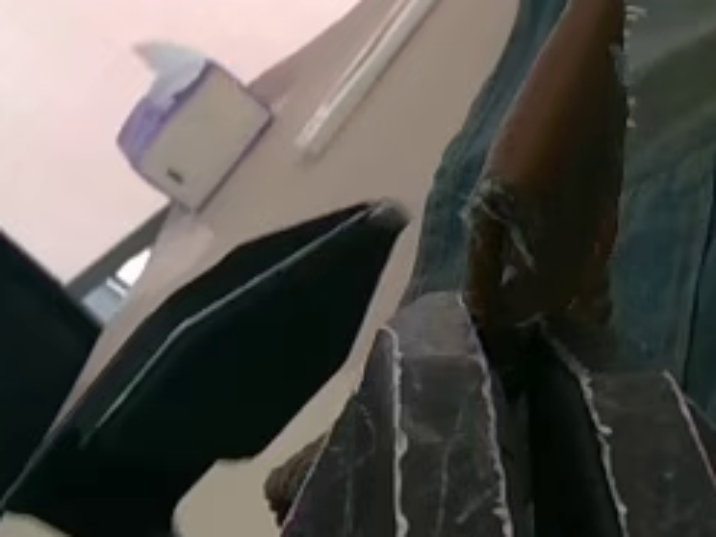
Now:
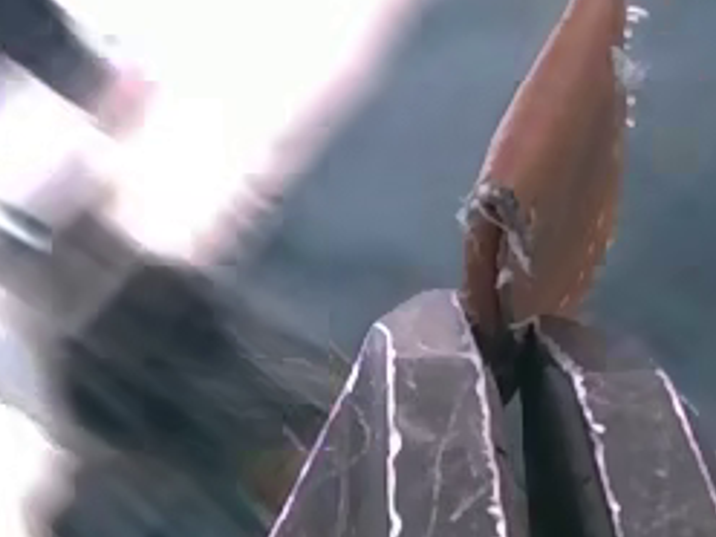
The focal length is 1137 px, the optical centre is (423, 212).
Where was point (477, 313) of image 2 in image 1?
on the gripper
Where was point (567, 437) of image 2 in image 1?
on the gripper
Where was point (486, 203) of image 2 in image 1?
moved
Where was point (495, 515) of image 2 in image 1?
on the gripper
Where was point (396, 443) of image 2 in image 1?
on the gripper
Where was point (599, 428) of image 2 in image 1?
on the gripper
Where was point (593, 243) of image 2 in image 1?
on the gripper
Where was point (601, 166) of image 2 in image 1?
on the gripper
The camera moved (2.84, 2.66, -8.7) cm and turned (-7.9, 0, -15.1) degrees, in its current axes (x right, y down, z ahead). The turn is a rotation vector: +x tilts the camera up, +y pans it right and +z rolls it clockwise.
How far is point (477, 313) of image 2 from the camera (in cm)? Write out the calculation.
Same point in image 1: it moves with the camera, so can't triangulate
Depth by eye ≈ 9.2 cm
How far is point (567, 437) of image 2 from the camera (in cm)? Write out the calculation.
Same point in image 1: it moves with the camera, so can't triangulate
Depth by eye ≈ 7.5 cm
